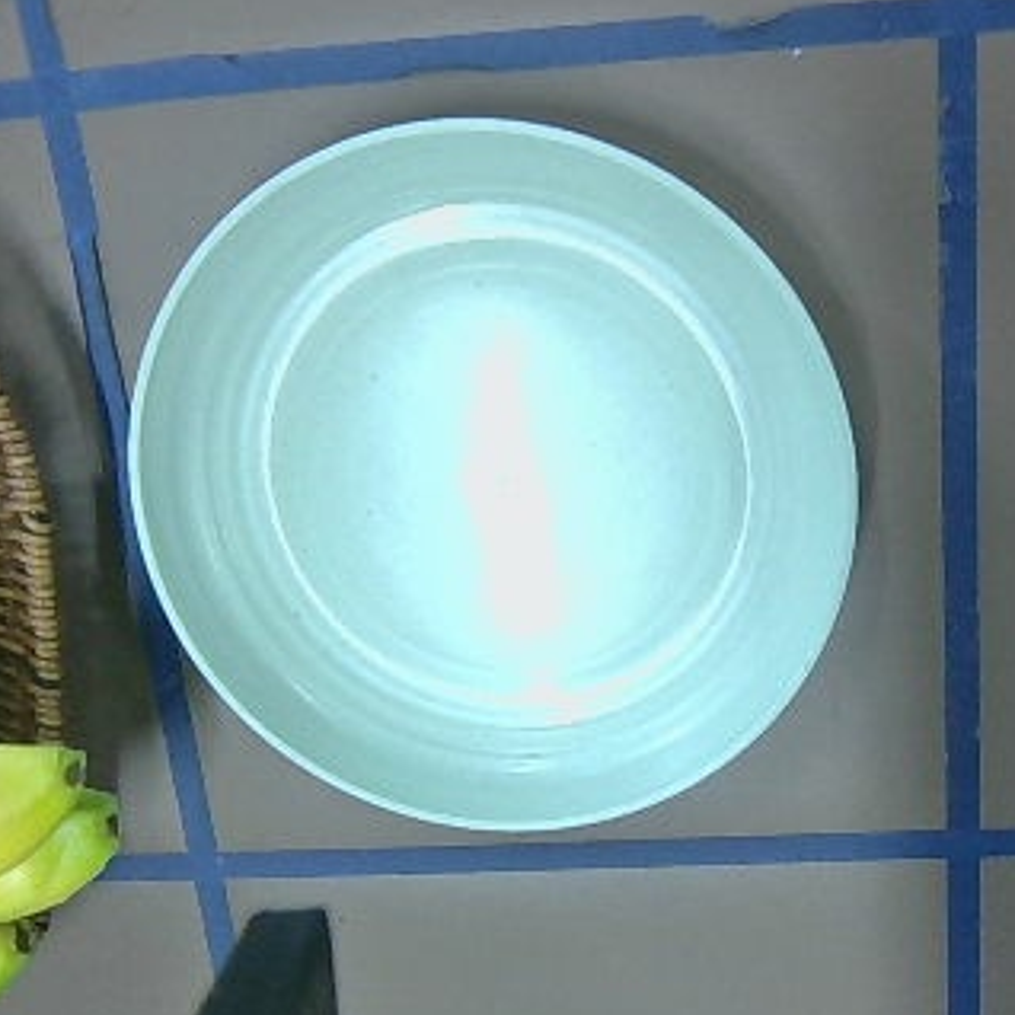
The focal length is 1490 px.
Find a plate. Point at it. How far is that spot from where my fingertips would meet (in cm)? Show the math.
Where the fingertips would meet: at (780, 932), depth ≈ 15.9 cm
Plate: at (496, 493), depth ≈ 41.6 cm
Ahead = object depth − fingertip depth = 41.6 − 15.9 = 25.7 cm
Right of the fingertips ≈ -6.1 cm
Down from the fingertips ≈ -6.0 cm
Total distance = √(ahead² + right² + down²) = √(25.7² + (-6.1)² + (-6.0)²) = 27.1 cm
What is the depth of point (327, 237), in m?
0.387
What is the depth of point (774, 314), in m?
0.380
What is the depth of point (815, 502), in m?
0.398
